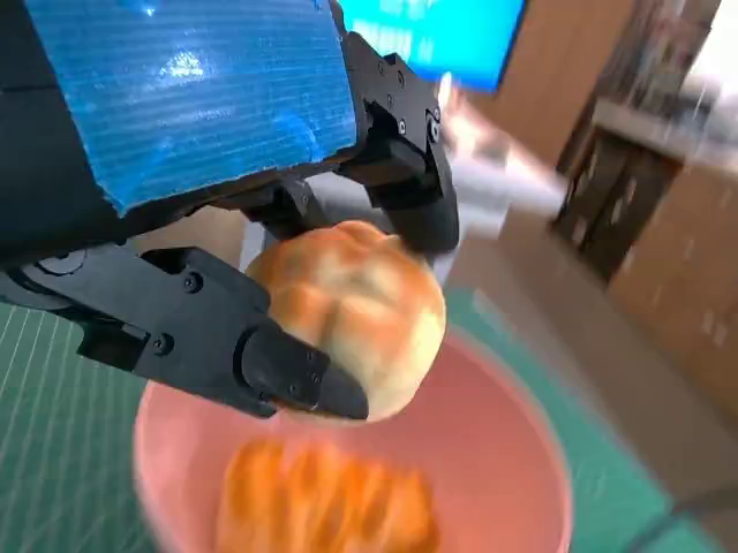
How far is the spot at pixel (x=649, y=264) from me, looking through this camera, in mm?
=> Looks like 2498mm.
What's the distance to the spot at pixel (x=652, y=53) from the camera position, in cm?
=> Roughly 279cm.
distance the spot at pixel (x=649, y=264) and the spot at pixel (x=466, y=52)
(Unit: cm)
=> About 204cm.
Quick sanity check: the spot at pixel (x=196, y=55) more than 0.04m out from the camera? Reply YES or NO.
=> YES
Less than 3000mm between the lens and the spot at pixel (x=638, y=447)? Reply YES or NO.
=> YES
